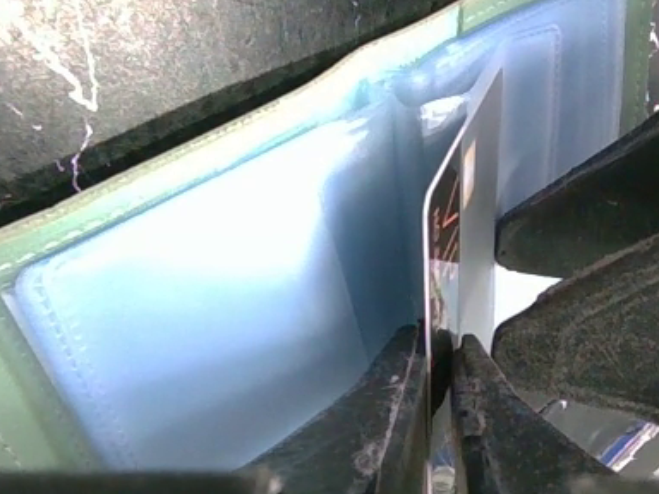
Operator: Estimate depth: the surface at (441,7). Give it in mm.
Robot: 138
Operator: Estimate depth: the surface at (54,54). Give it in mm.
Robot: 99
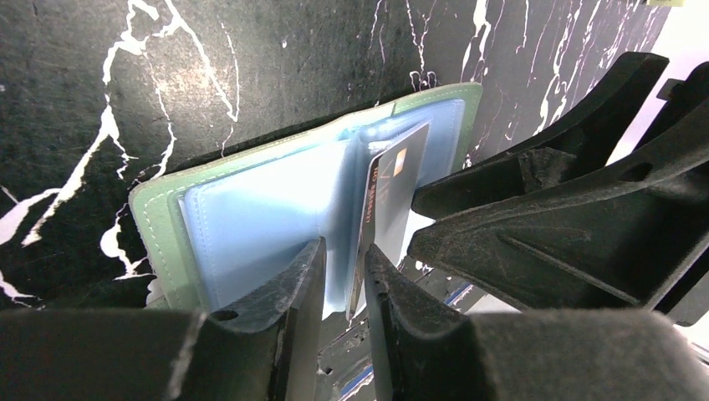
Operator: Estimate depth: the surface at (341,284). Give it in mm.
Robot: 174
Operator: Estimate depth: the surface at (565,137). Give it in mm.
Robot: 164
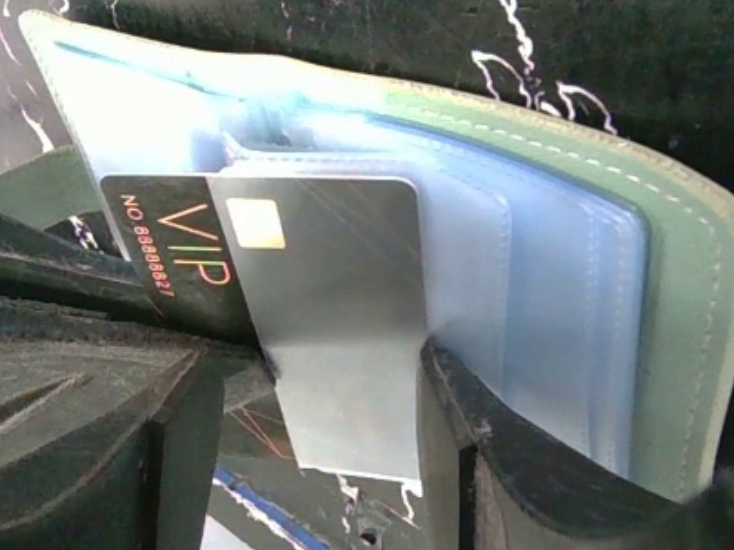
Operator: Estimate depth: the surface at (46,440). Give it in mm.
Robot: 153
Operator: Estimate depth: the surface at (173,465). Give it in mm.
Robot: 106
